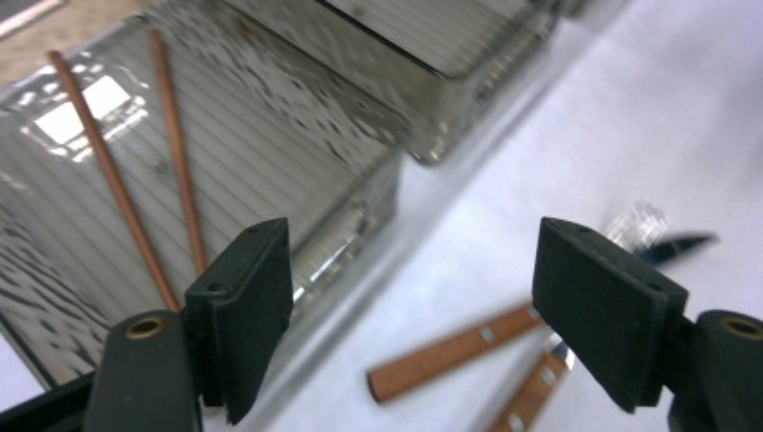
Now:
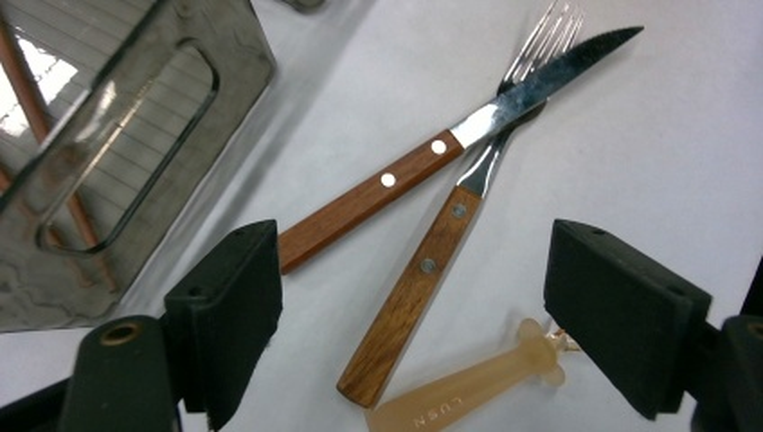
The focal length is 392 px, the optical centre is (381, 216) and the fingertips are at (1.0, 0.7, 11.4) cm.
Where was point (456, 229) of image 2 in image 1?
[542, 393]
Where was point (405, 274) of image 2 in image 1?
[493, 425]
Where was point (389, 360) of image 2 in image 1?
out of view
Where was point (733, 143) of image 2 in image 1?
out of view
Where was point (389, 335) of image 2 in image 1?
out of view
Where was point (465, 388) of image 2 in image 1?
out of view
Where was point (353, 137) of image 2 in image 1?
[455, 284]
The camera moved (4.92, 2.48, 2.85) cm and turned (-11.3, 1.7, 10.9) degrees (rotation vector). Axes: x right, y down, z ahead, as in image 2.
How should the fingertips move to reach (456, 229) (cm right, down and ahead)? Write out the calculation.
Match in image 1: (542, 393)
Lens distortion: small
Corrected for the turn = (542, 393) rotated by (11.3, -1.7, -10.9) degrees = (541, 276)
Disparity in x = 541 - 456 = 85 px
Pixels from centre = 541 - 381 = 160 px
Depth = (focal length × move right - pixels from centre × move ahead) / disparity = (392 × 4.92 - 160 × 2.85) / 85 = (1928.64 - 456) / 85 = 1472.64 / 85 = 17.3 cm
Right of the camera = (x - centre x) × depth / focal length = (456 - 381) × 17.3 / 392 = 3.3 cm
Down from the camera = (y - centre y) × depth / focal length = (229 - 216) × 17.3 / 392 = 0.6 cm
Offset = (right, down, depth) - fingertips = (3.3, 0.6, 17.3) - (1.0, 0.7, 11.4) = (2.3, -0.1, 5.9) cm
Between the fingers? no
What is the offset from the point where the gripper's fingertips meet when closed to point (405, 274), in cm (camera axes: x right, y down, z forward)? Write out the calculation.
Match in image 1: (493, 425)
Lens distortion: small
Corrected for the turn = (493, 425) rotated by (11.3, -1.7, -10.9) degrees = (500, 312)
Disparity in x = 500 - 405 = 95 px
Pixels from centre = 500 - 381 = 119 px
Depth = (focal length × move right - pixels from centre × move ahead) / disparity = (392 × 4.92 - 119 × 2.85) / 95 = (1928.64 - 339.15) / 95 = 1589.49 / 95 = 16.7 cm
Right of the camera = (x - centre x) × depth / focal length = (405 - 381) × 16.7 / 392 = 1.0 cm
Down from the camera = (y - centre y) × depth / focal length = (274 - 216) × 16.7 / 392 = 2.5 cm
Offset = (right, down, depth) - fingertips = (1.0, 2.5, 16.7) - (1.0, 0.7, 11.4) = (0.0, 1.8, 5.3) cm
Between the fingers? no
